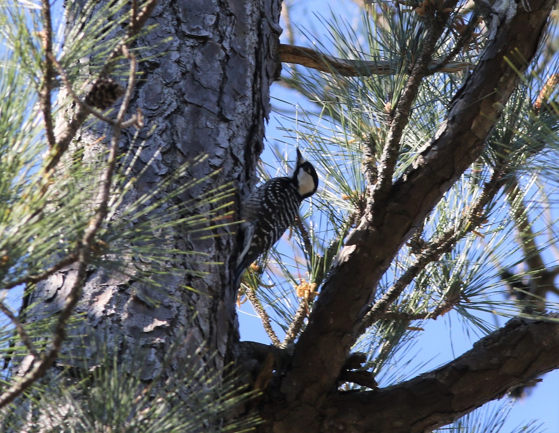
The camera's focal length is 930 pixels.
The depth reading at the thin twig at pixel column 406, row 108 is 117.4cm.
